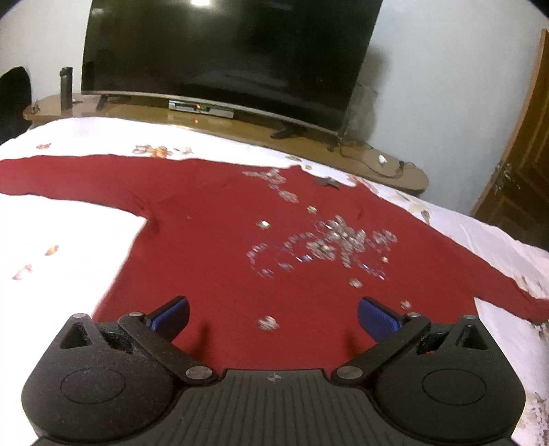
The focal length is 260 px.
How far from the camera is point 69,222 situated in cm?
23.5

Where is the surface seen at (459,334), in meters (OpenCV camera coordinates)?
(0.065, 0.034, 0.072)

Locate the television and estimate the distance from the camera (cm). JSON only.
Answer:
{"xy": [233, 51], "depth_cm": 71.5}

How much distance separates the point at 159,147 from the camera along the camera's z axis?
40.9 cm

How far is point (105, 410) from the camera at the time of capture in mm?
39

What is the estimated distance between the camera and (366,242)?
0.352m

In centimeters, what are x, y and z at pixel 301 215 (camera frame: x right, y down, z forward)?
(3.1, -3.3, 35.7)

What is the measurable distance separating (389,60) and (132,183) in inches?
45.50

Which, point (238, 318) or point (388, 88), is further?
point (388, 88)

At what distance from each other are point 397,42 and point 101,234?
1.273 m

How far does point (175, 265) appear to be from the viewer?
0.238 meters

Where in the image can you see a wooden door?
(525,165)

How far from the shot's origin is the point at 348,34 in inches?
25.20

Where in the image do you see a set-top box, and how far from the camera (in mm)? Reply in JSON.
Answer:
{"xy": [201, 108], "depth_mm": 857}

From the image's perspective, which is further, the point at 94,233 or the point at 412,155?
the point at 412,155

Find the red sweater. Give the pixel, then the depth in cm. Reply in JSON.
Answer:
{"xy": [213, 247], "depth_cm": 26.9}

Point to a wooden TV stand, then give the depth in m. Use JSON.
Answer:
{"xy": [388, 168], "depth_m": 0.951}

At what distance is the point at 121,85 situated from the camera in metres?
0.780

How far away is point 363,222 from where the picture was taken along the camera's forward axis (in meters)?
0.388

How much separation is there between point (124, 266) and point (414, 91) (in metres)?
1.293

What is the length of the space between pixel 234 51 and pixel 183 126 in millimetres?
326

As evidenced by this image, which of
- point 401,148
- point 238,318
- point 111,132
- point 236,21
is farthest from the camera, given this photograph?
point 401,148

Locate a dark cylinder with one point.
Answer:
(66, 87)
